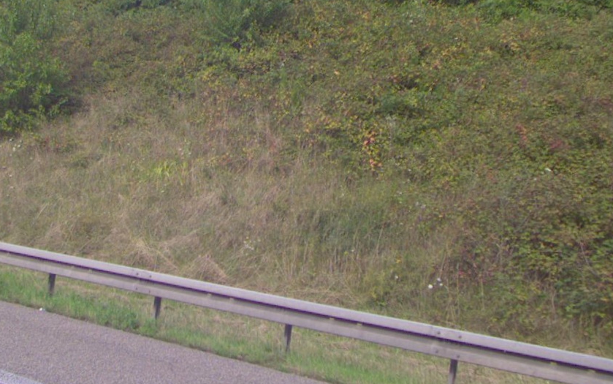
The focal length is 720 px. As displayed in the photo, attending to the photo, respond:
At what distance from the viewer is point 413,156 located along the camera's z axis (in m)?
16.2

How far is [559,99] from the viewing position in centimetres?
1620

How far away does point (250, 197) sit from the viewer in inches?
628

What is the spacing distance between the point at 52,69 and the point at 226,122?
19.1 feet

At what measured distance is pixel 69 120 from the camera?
21.4 metres

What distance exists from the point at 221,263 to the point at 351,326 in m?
5.60

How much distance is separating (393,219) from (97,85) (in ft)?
43.2

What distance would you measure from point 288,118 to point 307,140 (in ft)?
4.56

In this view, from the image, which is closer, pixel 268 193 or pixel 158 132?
pixel 268 193

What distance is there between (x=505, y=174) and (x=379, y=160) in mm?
3036

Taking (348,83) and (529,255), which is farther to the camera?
(348,83)

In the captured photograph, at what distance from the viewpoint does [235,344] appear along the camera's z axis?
9.06 metres

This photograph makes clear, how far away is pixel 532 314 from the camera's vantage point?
1131 centimetres

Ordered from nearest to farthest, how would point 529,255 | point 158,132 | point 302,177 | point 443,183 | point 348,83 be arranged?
point 529,255
point 443,183
point 302,177
point 348,83
point 158,132

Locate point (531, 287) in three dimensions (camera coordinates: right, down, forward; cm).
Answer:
(354, 148, 1220)

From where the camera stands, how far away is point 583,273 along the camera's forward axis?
11.8 meters

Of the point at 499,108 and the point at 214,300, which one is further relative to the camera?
the point at 499,108

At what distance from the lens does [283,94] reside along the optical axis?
19178mm

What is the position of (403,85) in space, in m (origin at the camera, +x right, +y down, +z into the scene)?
(2.30, -2.50, 18.30)

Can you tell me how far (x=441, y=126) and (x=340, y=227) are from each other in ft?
13.6

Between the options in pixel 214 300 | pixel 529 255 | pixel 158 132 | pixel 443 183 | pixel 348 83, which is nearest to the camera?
pixel 214 300

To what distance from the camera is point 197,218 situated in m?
15.1

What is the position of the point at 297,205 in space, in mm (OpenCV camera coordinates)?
(-212, 268, 14807)
